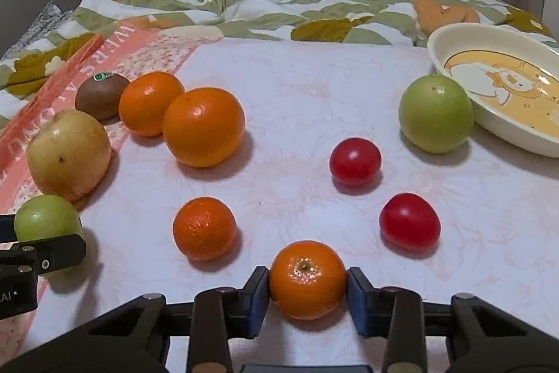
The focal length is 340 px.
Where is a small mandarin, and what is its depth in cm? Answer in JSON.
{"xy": [308, 278], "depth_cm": 13.0}
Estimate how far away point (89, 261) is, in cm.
18.9
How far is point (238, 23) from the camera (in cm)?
76.5
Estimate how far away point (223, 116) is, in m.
0.209
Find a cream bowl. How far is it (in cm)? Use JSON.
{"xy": [538, 140], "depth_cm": 19.2}
